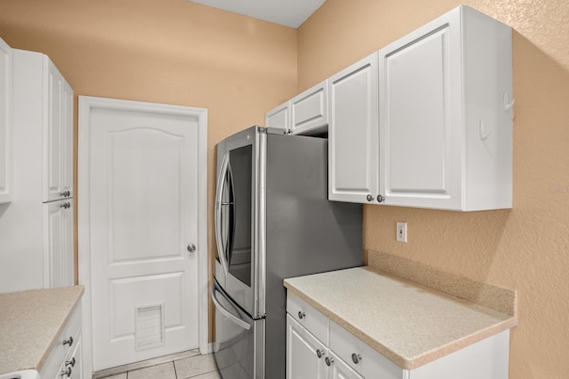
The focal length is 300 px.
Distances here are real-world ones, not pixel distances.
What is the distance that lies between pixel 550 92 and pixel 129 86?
258 cm

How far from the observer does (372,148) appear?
1548mm

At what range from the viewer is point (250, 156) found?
176 centimetres

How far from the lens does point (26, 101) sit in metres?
1.55

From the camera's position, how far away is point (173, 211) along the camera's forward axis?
8.23ft

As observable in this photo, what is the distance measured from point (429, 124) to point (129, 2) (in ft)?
7.96

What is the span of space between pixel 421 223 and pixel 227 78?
2001 mm

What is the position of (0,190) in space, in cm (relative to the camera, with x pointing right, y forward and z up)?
(-135, 141, 0)

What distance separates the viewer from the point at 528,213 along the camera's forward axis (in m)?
1.26

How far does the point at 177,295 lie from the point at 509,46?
270 cm

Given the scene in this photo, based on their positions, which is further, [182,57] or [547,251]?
[182,57]

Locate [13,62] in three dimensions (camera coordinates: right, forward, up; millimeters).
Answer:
(-1394, 1529, 653)

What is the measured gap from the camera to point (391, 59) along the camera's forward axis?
1.45 m

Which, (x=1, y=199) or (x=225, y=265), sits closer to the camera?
(x=1, y=199)

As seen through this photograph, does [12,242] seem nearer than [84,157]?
Yes

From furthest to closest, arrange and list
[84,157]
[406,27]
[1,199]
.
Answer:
1. [84,157]
2. [406,27]
3. [1,199]

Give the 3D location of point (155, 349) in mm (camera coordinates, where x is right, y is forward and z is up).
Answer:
(-1064, 2471, -1319)

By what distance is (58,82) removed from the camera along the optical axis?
71.5 inches

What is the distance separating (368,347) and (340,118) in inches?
46.7

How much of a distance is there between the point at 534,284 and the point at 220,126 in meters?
2.32

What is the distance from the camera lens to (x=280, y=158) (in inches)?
69.2

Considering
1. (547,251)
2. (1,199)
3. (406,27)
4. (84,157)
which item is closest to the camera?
(547,251)

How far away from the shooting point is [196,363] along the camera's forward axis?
243 centimetres
